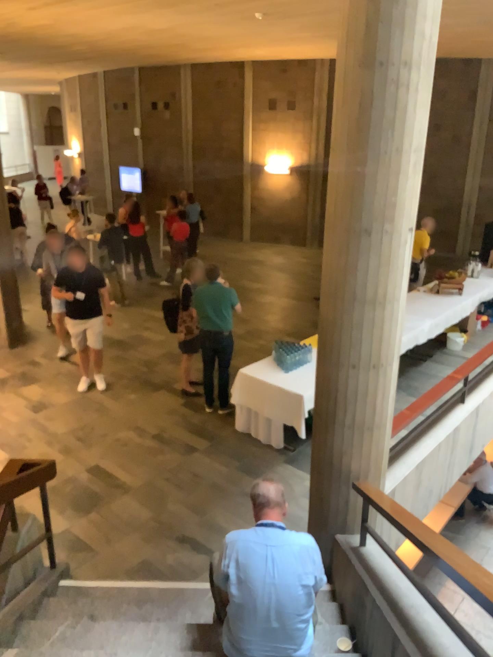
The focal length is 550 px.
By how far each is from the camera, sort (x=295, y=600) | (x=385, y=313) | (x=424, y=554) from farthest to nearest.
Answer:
1. (x=385, y=313)
2. (x=295, y=600)
3. (x=424, y=554)

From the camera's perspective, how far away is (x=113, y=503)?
16.2 feet

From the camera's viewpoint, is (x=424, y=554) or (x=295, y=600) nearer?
(x=424, y=554)

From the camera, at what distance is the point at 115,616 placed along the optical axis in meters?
3.37

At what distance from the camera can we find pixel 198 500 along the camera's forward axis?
498 centimetres

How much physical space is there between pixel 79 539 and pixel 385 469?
253 centimetres

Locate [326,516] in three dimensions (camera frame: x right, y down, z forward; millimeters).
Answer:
(554, 1338, 3787)

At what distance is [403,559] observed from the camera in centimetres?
246

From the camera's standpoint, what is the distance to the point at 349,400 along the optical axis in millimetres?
3533

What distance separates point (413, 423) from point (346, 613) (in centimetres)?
188

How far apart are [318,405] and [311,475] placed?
21.1 inches

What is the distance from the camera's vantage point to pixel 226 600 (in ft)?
10.0

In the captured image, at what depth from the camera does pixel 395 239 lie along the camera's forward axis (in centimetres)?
323

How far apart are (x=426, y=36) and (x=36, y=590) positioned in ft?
13.3

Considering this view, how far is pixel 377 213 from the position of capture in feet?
10.3

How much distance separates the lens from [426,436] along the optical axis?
187 inches

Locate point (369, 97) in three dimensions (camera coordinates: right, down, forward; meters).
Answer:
(0.66, -1.18, 2.92)

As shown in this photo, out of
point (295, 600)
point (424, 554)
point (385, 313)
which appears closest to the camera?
point (424, 554)

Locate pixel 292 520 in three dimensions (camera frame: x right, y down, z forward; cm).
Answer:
(40, 169, 465)

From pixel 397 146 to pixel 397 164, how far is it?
0.10 metres

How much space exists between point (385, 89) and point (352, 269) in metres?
0.98
